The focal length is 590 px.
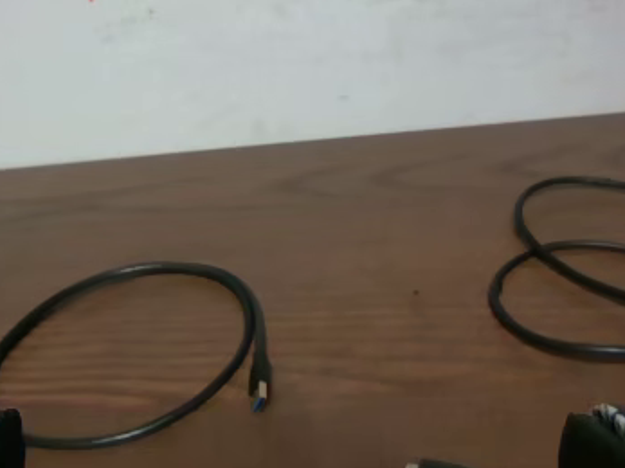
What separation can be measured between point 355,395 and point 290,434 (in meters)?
0.043

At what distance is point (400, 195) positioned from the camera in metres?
0.510

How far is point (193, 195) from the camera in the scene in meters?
0.547

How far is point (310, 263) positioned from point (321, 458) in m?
0.169

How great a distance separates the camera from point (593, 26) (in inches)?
22.44

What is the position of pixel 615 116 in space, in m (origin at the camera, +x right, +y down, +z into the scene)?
(0.311, -0.121, 0.606)

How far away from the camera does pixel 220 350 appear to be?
36.4 cm

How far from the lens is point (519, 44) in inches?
22.77

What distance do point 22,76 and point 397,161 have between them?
390 millimetres

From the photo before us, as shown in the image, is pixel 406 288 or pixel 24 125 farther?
pixel 24 125

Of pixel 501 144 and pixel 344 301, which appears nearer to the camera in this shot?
pixel 344 301

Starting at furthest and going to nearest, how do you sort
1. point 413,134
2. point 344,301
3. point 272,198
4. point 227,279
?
point 413,134 > point 272,198 > point 227,279 > point 344,301

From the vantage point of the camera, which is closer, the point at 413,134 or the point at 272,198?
the point at 272,198

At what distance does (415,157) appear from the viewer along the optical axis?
56.9cm

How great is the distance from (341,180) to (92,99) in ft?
0.915

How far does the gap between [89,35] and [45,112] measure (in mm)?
101

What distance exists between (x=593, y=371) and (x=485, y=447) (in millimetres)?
83

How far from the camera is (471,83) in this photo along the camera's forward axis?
599 millimetres

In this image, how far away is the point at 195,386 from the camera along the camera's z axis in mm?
341

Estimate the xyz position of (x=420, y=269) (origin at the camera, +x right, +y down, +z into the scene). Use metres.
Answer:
(0.076, 0.025, 0.416)

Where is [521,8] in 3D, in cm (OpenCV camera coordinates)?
(19.9, -21.5, 56.0)

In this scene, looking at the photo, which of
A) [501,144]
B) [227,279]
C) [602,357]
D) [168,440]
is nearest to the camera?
[168,440]

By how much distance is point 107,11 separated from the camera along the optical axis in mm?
557
